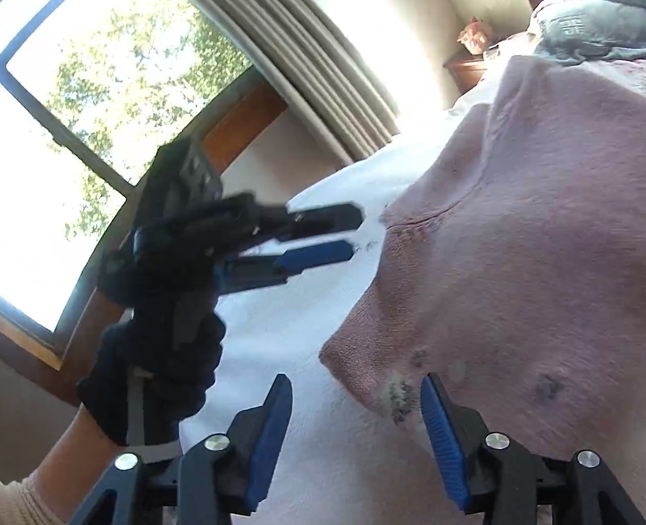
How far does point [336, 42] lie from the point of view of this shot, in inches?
38.1 inches
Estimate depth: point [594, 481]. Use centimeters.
4.0 centimeters
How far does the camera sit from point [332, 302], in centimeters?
36.4 centimeters
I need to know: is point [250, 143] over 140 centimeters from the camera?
no
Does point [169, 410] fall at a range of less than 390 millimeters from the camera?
yes
